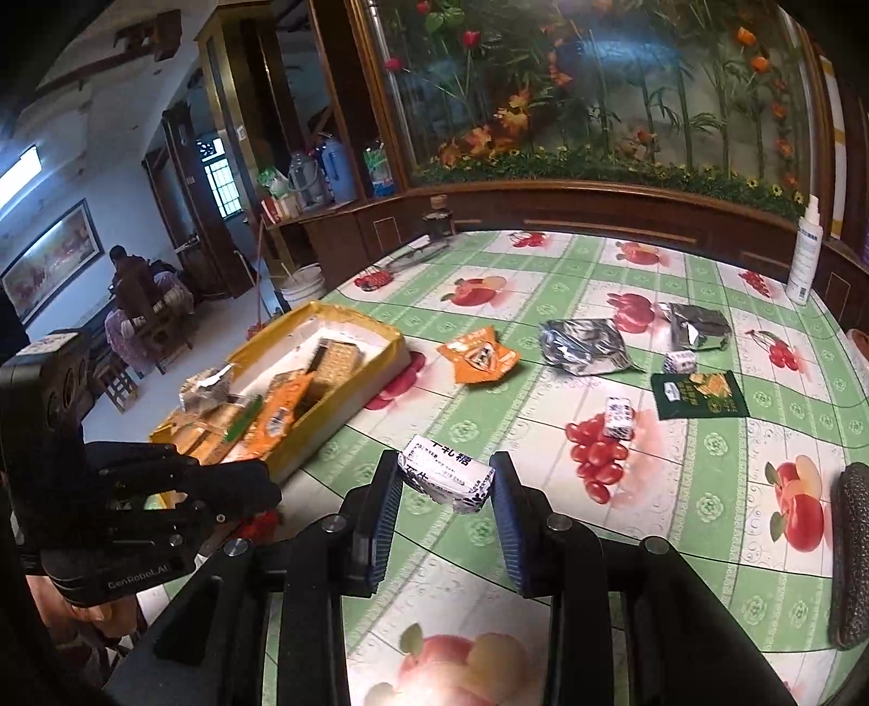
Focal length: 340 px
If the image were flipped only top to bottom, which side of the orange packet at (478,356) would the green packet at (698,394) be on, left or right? Right.
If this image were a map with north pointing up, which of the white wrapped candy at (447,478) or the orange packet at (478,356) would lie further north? The orange packet.
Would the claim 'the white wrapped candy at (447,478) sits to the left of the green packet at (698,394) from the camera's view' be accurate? Yes.
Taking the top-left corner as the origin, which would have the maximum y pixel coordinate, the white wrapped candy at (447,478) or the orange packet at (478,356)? The white wrapped candy.
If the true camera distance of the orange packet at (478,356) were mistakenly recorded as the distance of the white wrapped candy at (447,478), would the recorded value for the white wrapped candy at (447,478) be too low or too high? Too high.
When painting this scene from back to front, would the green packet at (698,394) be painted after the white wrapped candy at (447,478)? No.
